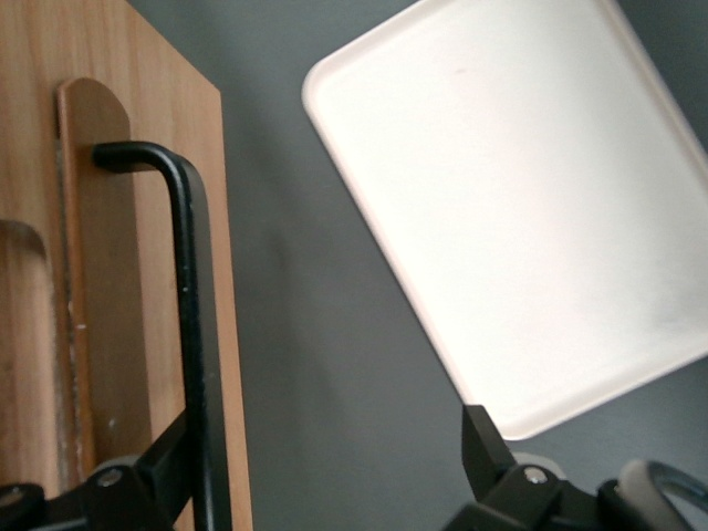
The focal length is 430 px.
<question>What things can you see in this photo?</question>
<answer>I can see a wooden panel with a bar attached, a pale flat item with rounded corners, a grey surface, and black gripper parts along the bottom.</answer>
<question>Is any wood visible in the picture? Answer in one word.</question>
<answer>Yes</answer>
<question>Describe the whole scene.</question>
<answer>A wooden panel with a black handle stands on the left, and a white tray-like object lies tilted on the right. Behind them is a plain dark grey surface. Black mechanical parts with screws, probably the gripper's, show at the bottom edge.</answer>
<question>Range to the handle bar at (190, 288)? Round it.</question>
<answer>13 cm.</answer>
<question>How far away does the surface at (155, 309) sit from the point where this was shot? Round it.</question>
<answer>16 cm.</answer>
